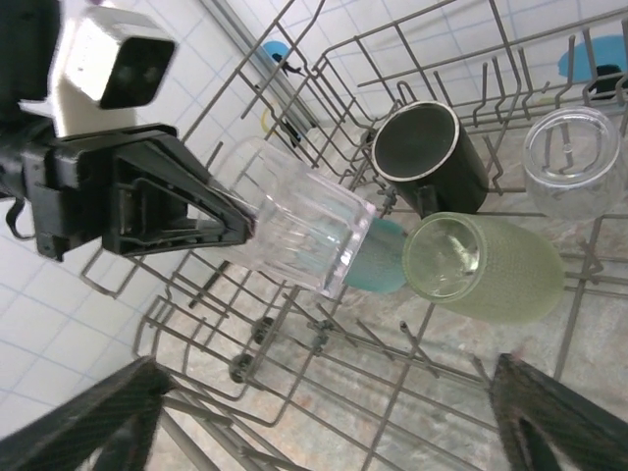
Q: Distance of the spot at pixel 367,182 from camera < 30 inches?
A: Yes
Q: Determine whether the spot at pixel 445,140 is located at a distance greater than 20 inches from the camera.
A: No
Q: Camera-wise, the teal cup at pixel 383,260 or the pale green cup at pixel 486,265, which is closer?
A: The pale green cup
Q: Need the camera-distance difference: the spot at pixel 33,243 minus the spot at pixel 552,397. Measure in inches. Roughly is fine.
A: ~22 inches
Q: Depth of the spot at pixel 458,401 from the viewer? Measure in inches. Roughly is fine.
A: ~12 inches
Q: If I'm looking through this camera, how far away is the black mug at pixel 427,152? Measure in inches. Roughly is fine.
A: ~12 inches
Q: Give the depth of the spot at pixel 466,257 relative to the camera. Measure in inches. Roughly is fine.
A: ~9 inches
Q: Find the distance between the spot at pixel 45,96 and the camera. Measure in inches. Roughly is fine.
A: ~9 inches
